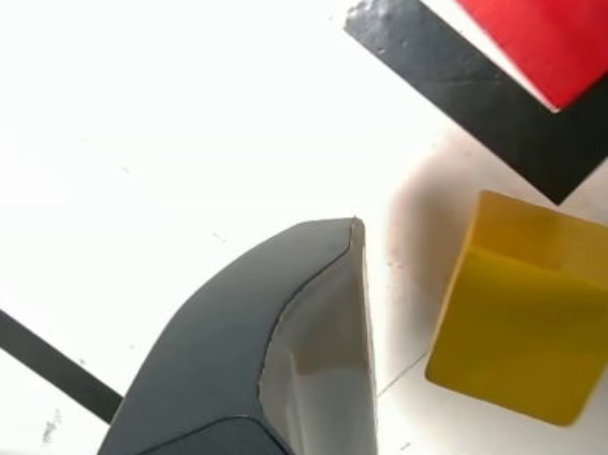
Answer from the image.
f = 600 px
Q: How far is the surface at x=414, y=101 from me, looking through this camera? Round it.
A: 17 cm
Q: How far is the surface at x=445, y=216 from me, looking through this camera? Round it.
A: 18 cm
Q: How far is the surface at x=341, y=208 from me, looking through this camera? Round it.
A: 19 cm
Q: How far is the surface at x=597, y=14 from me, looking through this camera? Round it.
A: 11 cm
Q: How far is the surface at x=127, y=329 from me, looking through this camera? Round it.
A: 23 cm
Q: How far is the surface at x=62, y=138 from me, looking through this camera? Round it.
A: 21 cm
